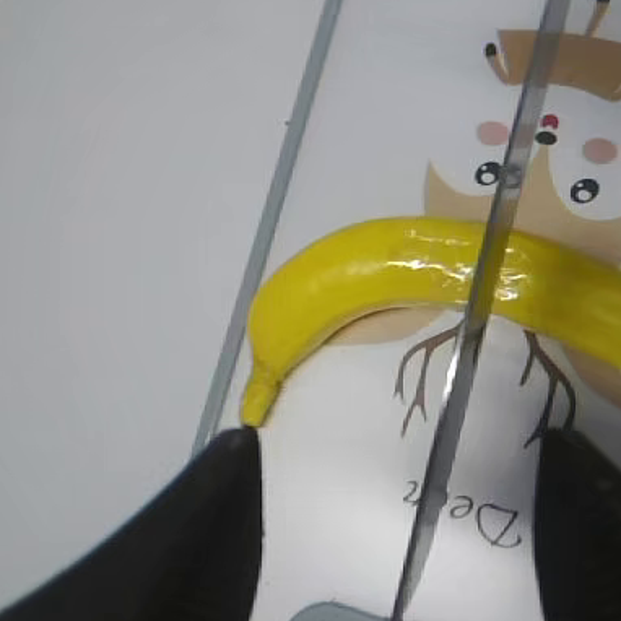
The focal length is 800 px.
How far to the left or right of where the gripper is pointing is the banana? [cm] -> 0.7 left
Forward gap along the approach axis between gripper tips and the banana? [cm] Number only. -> 16.9
